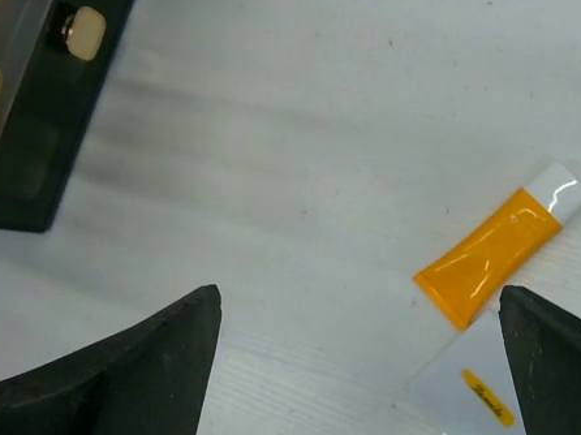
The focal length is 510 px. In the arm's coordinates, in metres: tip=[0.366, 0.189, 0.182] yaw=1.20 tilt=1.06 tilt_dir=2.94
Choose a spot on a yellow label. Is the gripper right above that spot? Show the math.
Yellow label: pixel (500, 410)
Where the gripper would land: (445, 309)
Gap right in the picture: about 0.031 m
Gap up in the picture: about -0.061 m
Picture right, in the arm's axes = (cos(yaw), sin(yaw)) = (cos(1.20), sin(1.20)) = (0.362, 0.932)
Picture up, in the arm's axes = (-sin(yaw), cos(yaw)) = (-0.932, 0.362)
Move = gap right * picture right + gap up * picture up = 0.031 * (0.362, 0.932) + (-0.061) * (-0.932, 0.362) = (0.068, 0.007) m
Goal = tip + move = (0.366, 0.189) + (0.068, 0.007) = (0.434, 0.196) m
Distance to move = sqrt(0.068^2 + 0.007^2) = 0.068 m
Lined up (within 0.02 m)? 0.068 >= 0.02, so no
